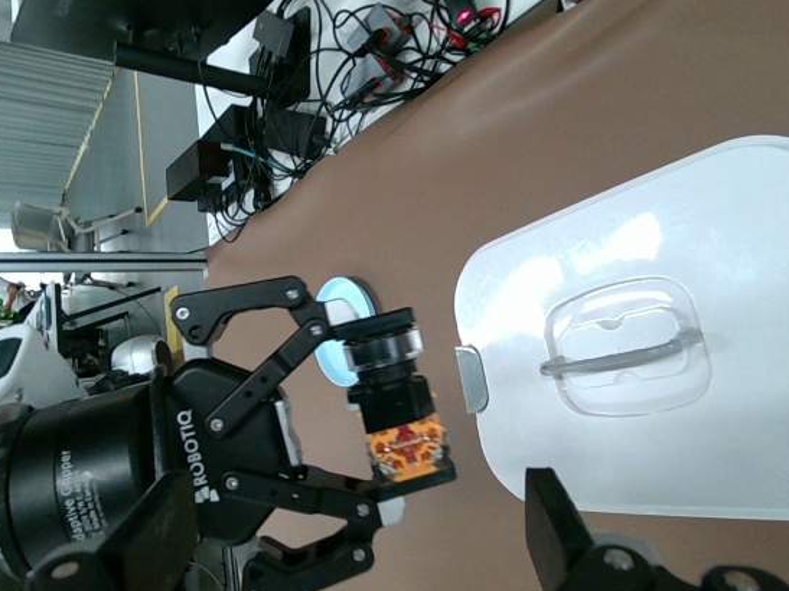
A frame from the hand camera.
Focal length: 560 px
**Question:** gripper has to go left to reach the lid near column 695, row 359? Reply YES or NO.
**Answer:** NO

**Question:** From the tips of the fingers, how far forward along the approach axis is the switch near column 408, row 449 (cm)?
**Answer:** Around 7.6cm forward.

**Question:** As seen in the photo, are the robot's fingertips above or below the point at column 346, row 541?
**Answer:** In the photo, the robot's fingertips are above the point at column 346, row 541.

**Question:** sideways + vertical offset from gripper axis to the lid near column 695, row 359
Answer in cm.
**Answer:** To line the gripper up with the lid near column 695, row 359 in its own frame, it should move 21.7cm right and 2.3cm down.

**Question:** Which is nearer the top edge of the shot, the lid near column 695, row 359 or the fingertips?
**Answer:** The lid near column 695, row 359 is closer to the top edge than the fingertips.

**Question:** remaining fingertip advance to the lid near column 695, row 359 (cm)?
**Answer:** Roughly 21.2cm ahead of the tips.

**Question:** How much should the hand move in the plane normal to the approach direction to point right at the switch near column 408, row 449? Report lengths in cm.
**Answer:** It's 1.7cm right and 2.5cm down in the gripper's frame.

